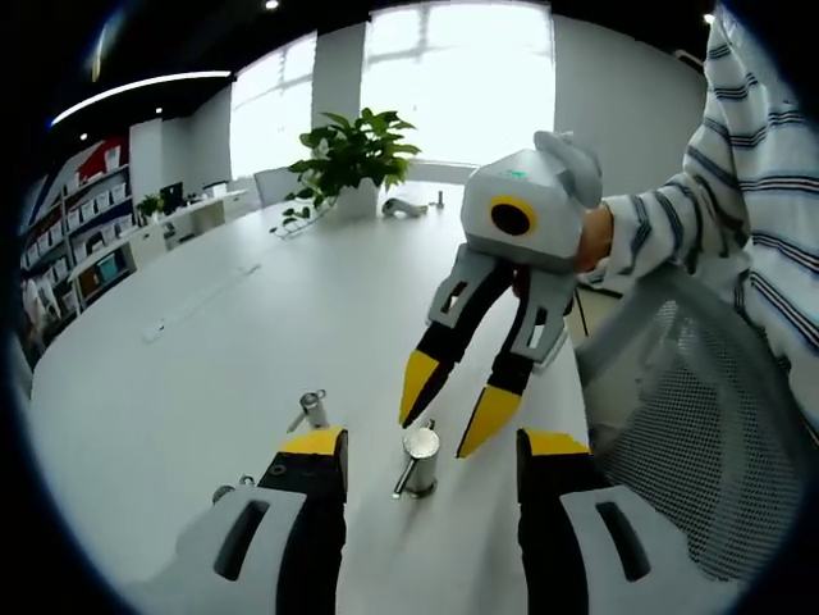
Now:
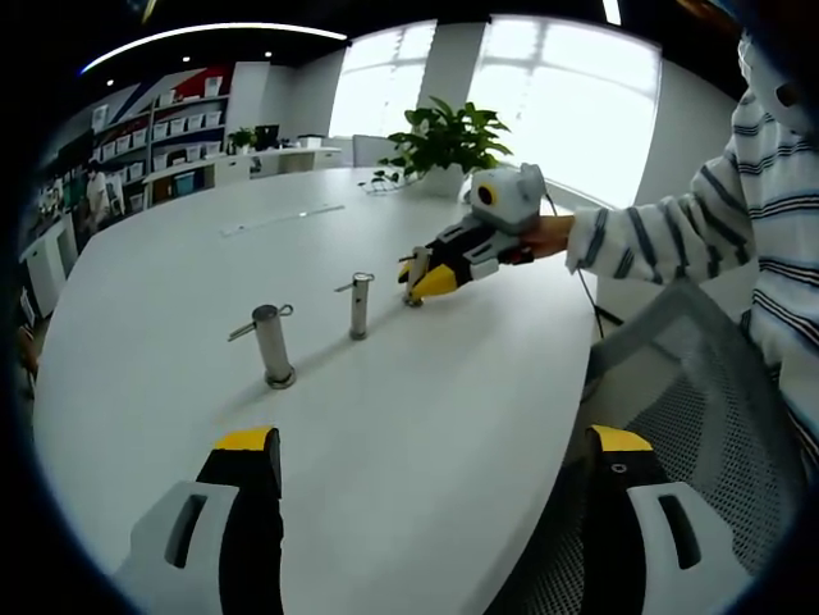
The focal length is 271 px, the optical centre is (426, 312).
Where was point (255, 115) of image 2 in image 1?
[158, 178]
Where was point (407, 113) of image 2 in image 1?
[303, 137]
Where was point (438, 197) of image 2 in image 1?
[355, 220]
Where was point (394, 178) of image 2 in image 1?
[305, 214]
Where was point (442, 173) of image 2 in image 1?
[353, 193]
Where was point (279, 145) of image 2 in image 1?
[187, 202]
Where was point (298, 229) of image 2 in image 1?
[221, 313]
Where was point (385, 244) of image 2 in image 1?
[318, 302]
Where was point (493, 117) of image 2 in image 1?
[394, 117]
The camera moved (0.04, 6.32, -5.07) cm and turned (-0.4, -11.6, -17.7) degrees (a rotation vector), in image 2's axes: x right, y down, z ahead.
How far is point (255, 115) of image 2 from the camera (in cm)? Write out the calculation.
Same point in image 1: (158, 178)
Lens distortion: too large to triangulate
Depth by eye ≈ 331.1 cm
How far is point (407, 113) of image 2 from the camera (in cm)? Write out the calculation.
Same point in image 1: (303, 137)
Lens distortion: too large to triangulate
Depth by eye ≈ 75.8 cm
